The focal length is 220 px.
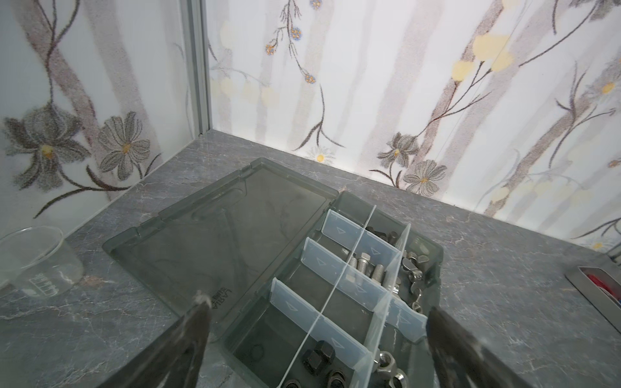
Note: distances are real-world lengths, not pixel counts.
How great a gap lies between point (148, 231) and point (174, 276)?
0.268 ft

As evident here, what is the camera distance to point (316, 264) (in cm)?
31.5

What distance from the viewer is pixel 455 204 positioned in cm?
61.3

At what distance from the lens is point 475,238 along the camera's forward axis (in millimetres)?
494

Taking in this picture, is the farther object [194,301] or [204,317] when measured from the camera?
[194,301]

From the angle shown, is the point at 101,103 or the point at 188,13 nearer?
the point at 101,103

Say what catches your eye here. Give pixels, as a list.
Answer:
- clear beaker [36,262]

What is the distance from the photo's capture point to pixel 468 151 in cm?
53.7

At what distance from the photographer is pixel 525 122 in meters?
0.489

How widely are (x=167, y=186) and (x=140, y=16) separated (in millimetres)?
257

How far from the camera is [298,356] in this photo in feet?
0.808

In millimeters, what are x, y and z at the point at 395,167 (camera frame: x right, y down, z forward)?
(209, -61, 581)

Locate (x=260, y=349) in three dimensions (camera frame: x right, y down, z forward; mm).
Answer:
(-64, 165, 242)

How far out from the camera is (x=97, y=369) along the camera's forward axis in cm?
20.3

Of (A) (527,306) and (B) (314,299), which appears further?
(A) (527,306)

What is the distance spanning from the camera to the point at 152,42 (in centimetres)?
37.9

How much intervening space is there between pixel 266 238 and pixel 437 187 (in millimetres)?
484

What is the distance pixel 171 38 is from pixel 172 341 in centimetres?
52.4
